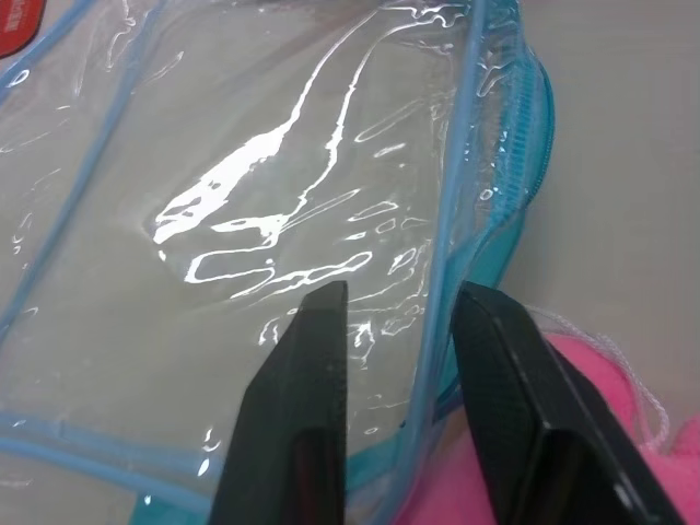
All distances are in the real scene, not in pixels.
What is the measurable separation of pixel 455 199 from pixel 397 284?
0.028 m

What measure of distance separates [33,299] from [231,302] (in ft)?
0.277

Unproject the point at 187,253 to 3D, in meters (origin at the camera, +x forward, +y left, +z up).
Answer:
(0.149, 0.055, 0.004)

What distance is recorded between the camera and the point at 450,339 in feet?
0.271

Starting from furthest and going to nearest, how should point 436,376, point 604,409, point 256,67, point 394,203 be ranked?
1. point 256,67
2. point 394,203
3. point 436,376
4. point 604,409

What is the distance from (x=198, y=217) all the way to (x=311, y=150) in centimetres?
4.7

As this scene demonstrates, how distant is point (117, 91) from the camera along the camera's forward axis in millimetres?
191

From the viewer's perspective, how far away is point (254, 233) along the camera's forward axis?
14.6 centimetres

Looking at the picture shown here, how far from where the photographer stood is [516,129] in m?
0.104

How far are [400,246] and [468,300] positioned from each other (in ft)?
0.147

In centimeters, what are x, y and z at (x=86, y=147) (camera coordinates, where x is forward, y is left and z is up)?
(18.3, 11.1, 5.0)

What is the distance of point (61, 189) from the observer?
0.577 feet

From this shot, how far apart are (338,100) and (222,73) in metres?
0.057

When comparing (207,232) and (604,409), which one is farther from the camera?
(207,232)

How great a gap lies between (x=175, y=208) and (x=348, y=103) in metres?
0.074

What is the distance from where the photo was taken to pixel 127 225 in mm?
162

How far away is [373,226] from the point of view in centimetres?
13.1

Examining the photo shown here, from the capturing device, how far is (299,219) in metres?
0.143

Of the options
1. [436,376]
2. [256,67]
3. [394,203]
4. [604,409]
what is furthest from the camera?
[256,67]

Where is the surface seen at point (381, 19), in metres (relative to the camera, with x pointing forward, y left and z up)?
(0.163, -0.013, 0.094)

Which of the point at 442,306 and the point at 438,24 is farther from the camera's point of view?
the point at 438,24

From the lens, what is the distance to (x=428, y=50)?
152 millimetres

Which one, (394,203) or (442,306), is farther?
(394,203)
